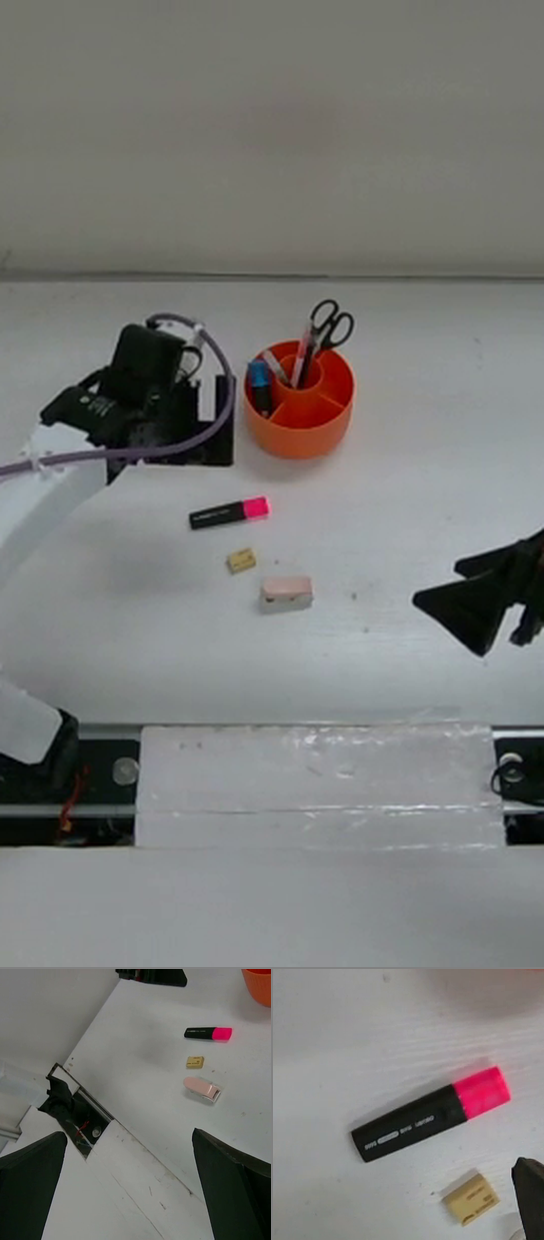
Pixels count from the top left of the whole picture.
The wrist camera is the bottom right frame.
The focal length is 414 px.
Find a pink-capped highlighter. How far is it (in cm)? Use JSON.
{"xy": [430, 1113], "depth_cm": 26.2}
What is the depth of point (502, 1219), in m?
0.30
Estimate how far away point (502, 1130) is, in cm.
28.8
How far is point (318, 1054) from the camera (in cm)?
25.8
